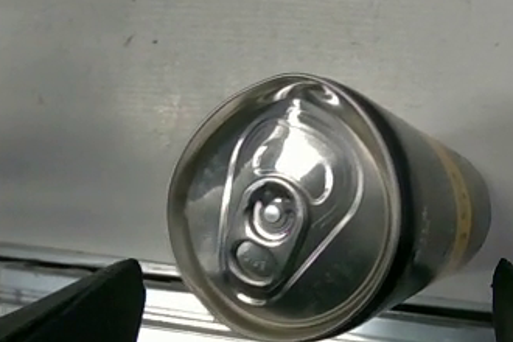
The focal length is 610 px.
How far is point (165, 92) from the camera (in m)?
0.303
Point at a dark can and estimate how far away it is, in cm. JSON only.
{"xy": [316, 212], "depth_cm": 11.9}
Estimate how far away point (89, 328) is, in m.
0.120
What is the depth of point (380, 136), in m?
0.117
